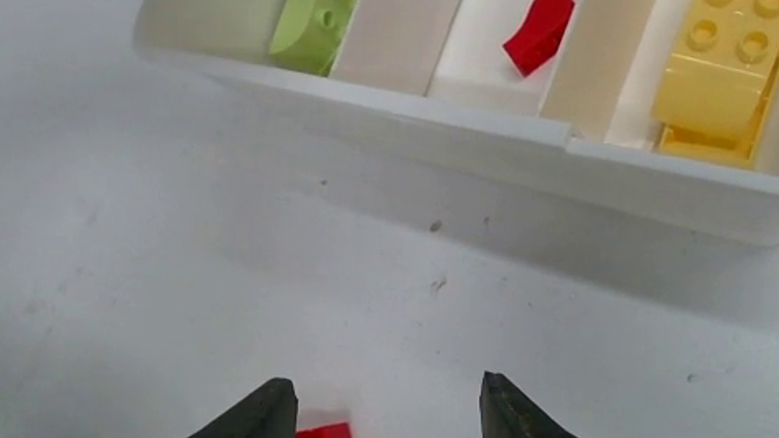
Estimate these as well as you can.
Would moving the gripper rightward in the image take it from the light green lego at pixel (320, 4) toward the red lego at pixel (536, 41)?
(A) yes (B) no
A
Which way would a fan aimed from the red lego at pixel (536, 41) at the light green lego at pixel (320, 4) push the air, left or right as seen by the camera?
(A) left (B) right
A
